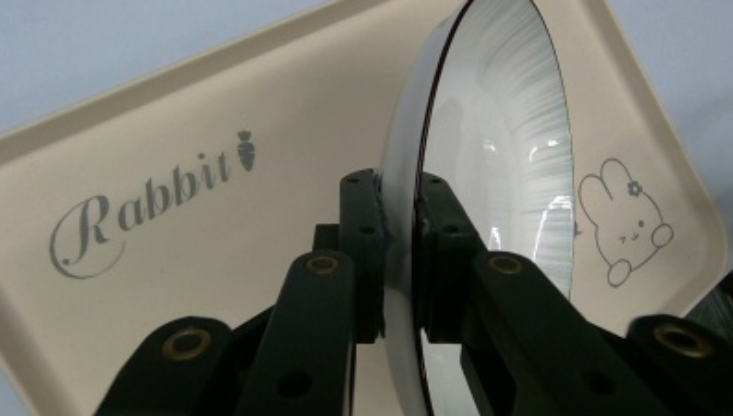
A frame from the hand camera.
the spot at (384,52) depth:
8.8 inches
depth of the spot at (226,304):
7.4 inches
the spot at (650,244) to the spot at (78,54) depth separation:
3.4 inches
dist the spot at (671,259) to the spot at (602,243):
2.3 inches
farther object (the spot at (458,113) | the spot at (602,243)):
the spot at (602,243)
viewer distance to the spot at (671,259):
10.8 inches
